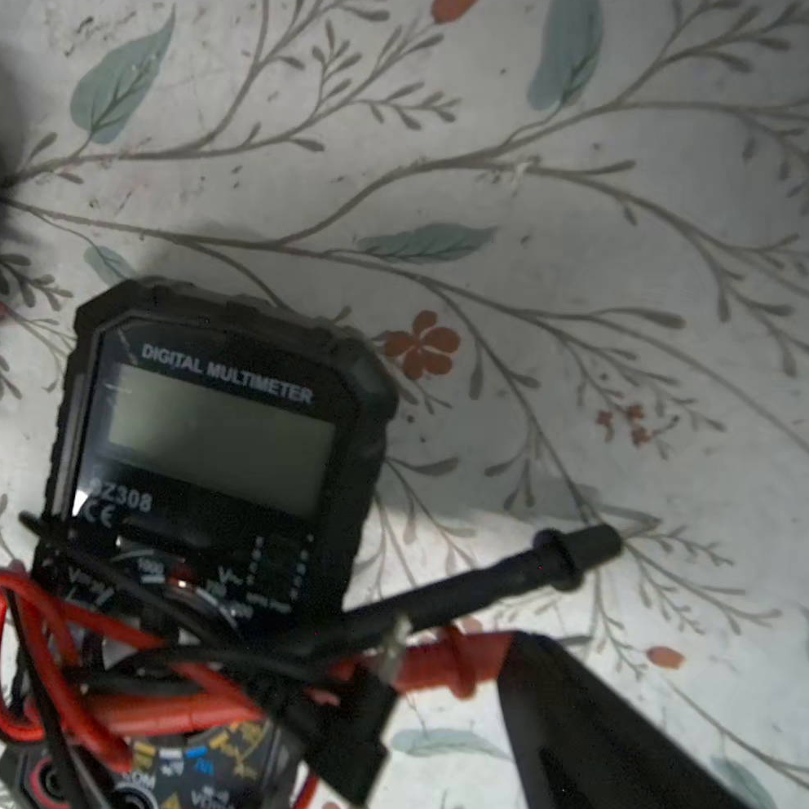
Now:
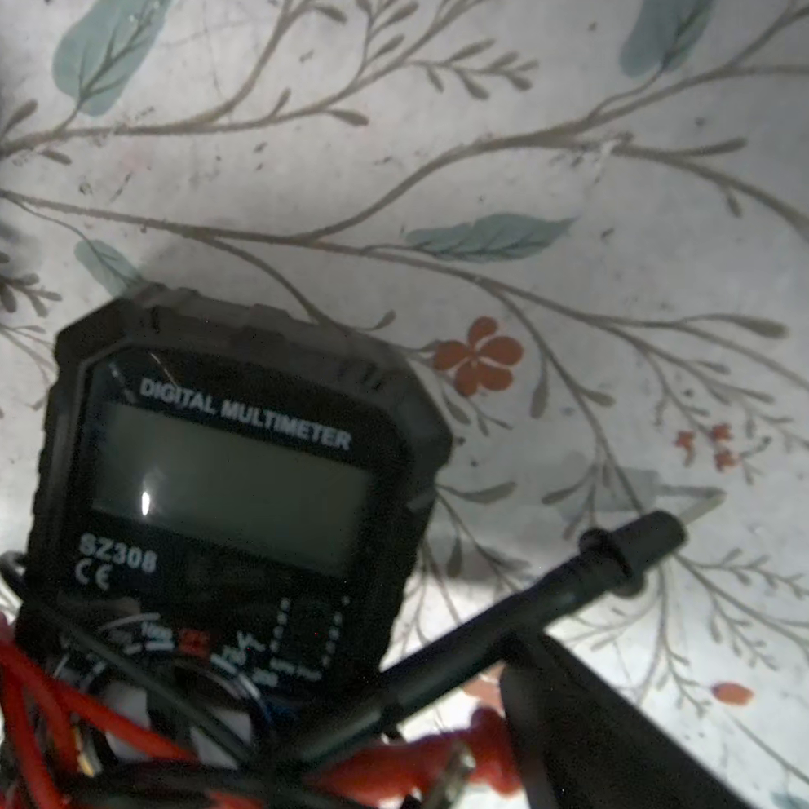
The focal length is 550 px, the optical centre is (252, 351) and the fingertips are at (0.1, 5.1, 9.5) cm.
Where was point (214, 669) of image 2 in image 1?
[198, 601]
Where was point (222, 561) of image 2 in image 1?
[206, 503]
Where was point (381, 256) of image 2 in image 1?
[338, 259]
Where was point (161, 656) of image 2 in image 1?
[149, 580]
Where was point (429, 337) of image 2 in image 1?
[380, 328]
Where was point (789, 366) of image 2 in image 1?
[689, 353]
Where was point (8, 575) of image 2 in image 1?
[27, 520]
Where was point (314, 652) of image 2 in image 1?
[284, 586]
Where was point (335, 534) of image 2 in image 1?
[301, 479]
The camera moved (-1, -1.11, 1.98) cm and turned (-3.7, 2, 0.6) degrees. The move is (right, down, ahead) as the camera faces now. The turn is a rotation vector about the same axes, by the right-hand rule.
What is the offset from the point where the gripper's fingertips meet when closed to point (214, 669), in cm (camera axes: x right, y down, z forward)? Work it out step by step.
In image 1: (198, 601)
Lens distortion: small
With the camera's turn undone = (198, 601) rotated by (3.7, -2, -0.6) degrees = (183, 561)
Disparity in y = 561 − 669 = -108 px
Pixels from centre = 561 − 351 = 210 px
Depth = (focal length × move down − pixels from centre × move ahead) ÷ disparity = (550 × (-1.11) − 210 × 1.98) ÷ (-108) = (-610.5 − 415.8) ÷ (-108) = -1026.3 ÷ (-108) = 9.5 cm
Right of the camera ≈ -0.7 cm
Down from the camera ≈ 5.2 cm
From the fingertips = (right, down, depth) − fingertips = (-0.7, 5.2, 9.5) − (0.1, 5.1, 9.5) = (-0.8, 0.1, 0.0) cm
Between the fingers? yes
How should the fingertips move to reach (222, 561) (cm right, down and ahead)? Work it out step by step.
In image 1: (206, 503)
Lens distortion: small
With the camera's turn undone = (206, 503) rotated by (3.7, -2, -0.6) degrees = (189, 466)
Disparity in y = 466 − 561 = -95 px
Pixels from centre = 466 − 351 = 115 px
Depth = (focal length × move down − pixels from centre × move ahead) ÷ disparity = (550 × (-1.11) − 115 × 1.98) ÷ (-95) = (-610.5 − 227.7) ÷ (-95) = -838.2 ÷ (-95) = 8.8 cm
Right of the camera ≈ -0.5 cm
Down from the camera ≈ 3.1 cm
From the fingertips = (right, down, depth) − fingertips = (-0.5, 3.1, 8.8) − (0.1, 5.1, 9.5) = (-0.6, -2.0, -0.7) cm
Between the fingers? no
